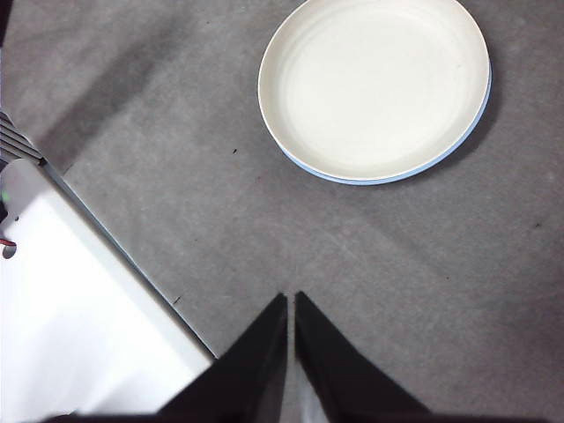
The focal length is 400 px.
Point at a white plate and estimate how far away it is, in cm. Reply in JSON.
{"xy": [374, 85], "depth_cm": 37.9}
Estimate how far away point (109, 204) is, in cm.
43.2
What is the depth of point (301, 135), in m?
0.380
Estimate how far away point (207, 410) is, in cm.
6.7
